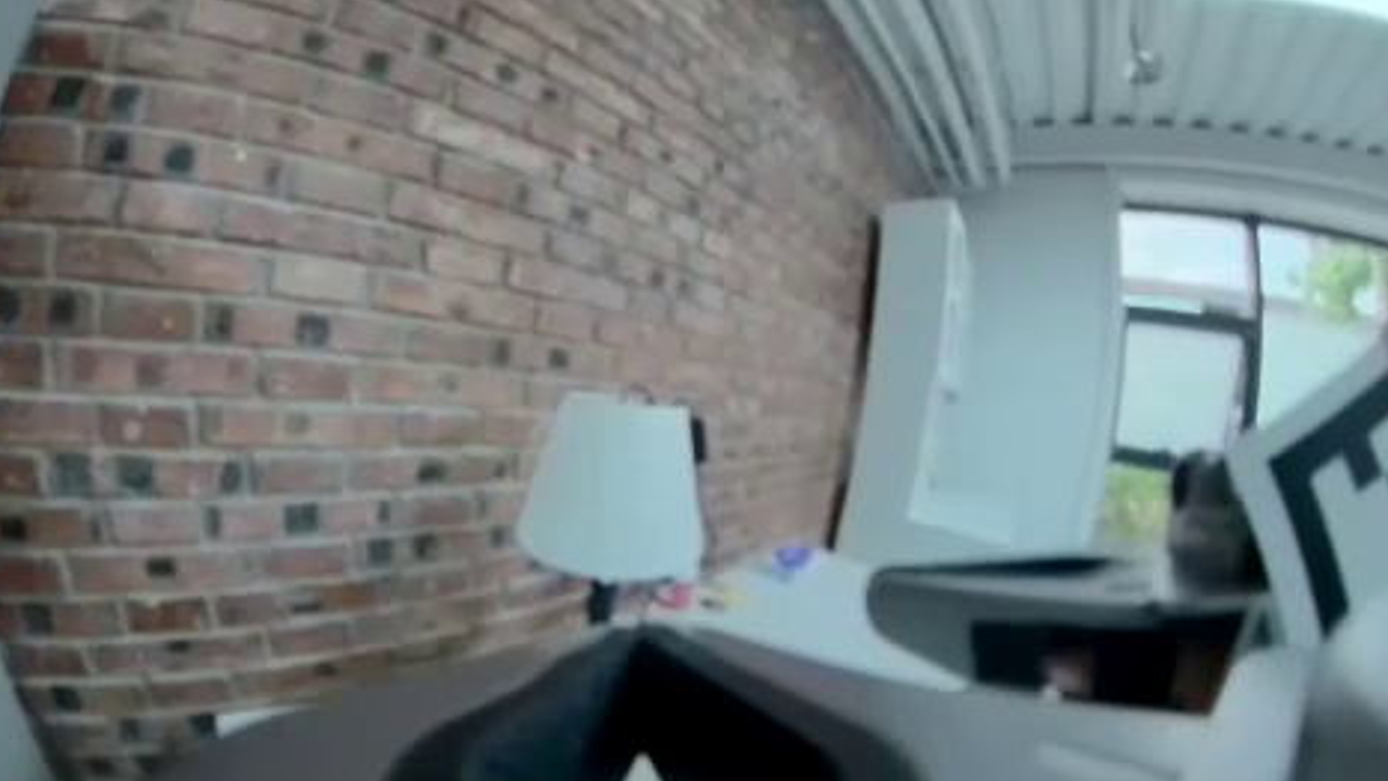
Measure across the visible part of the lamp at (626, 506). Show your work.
True size ≈ 19.0 cm
Endpoints: (522, 506), (698, 506)
Size in pixels = 698 − 522 = 176 px
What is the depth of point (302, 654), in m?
0.485
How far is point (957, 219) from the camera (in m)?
1.414
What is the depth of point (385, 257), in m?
0.509
